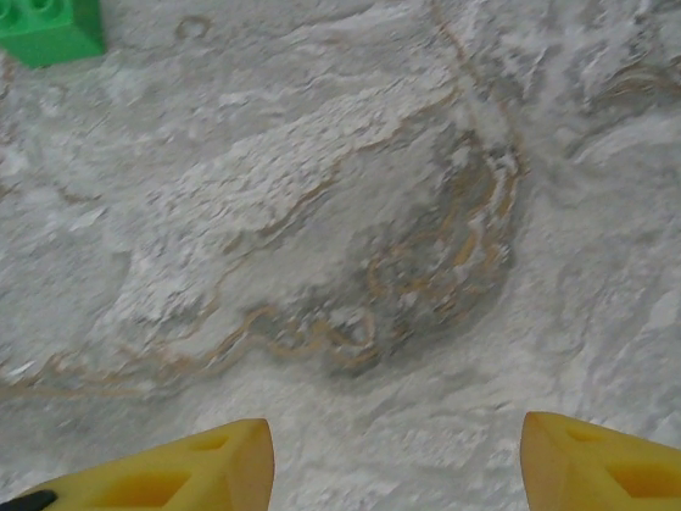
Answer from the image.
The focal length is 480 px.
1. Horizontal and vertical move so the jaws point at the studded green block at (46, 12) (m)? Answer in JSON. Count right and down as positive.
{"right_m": -0.125, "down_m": -0.080}
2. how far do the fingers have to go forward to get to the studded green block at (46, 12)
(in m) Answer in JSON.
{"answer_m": 0.123}
